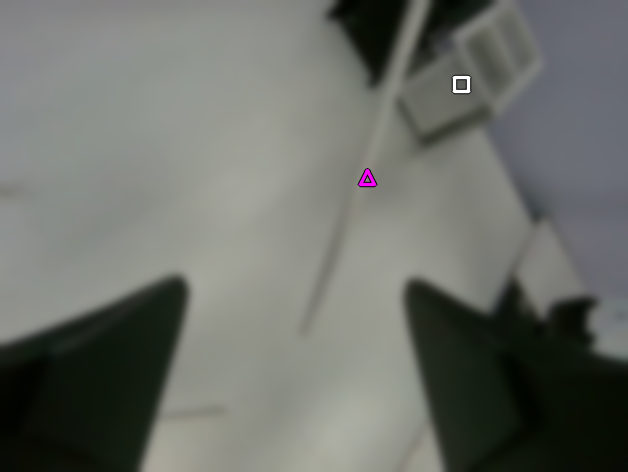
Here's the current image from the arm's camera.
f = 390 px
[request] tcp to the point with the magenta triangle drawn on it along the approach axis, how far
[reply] 28.1cm
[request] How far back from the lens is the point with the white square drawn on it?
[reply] 43.8cm
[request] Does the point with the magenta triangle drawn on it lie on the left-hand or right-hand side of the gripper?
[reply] right
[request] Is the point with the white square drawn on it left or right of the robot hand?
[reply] right
